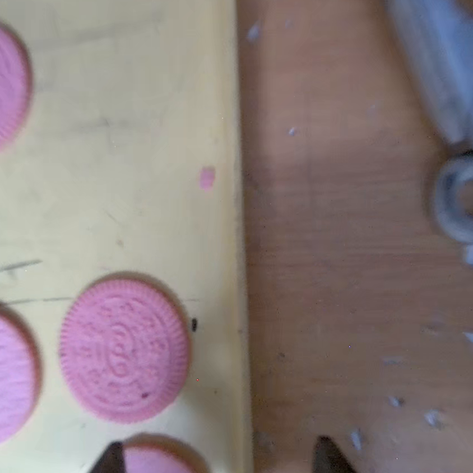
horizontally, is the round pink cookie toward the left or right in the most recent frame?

left

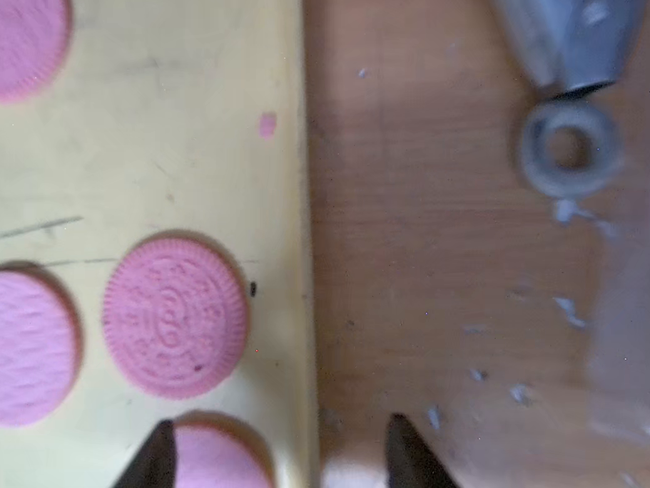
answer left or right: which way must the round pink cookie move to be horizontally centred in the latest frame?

right

